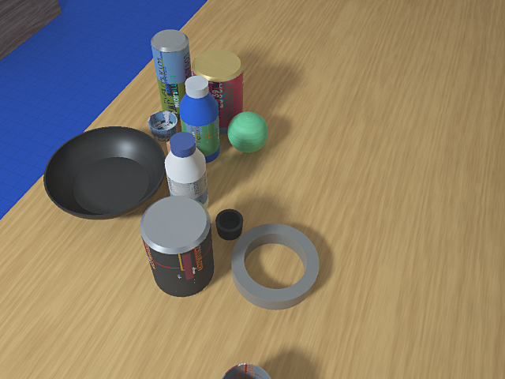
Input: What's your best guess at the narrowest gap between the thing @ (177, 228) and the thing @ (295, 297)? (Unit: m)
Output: Approximately 0.02 m.
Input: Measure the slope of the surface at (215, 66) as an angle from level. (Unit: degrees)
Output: Approximately 0°.
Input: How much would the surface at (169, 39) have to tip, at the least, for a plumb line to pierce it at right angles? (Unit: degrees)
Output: Approximately 0°.
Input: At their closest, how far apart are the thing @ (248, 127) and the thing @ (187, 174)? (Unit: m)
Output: Approximately 0.08 m.
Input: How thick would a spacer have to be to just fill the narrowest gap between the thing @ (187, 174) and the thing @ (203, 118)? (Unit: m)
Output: Approximately 0.05 m.
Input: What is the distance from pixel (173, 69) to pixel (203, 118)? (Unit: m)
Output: Approximately 0.10 m.
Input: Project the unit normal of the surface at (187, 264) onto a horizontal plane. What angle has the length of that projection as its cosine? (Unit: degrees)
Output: Approximately 0°.
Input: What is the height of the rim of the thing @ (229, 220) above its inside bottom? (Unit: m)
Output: Approximately 0.02 m.
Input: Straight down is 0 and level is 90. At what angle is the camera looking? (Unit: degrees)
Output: Approximately 38°.
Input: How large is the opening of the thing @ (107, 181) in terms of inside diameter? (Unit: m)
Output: Approximately 0.15 m.
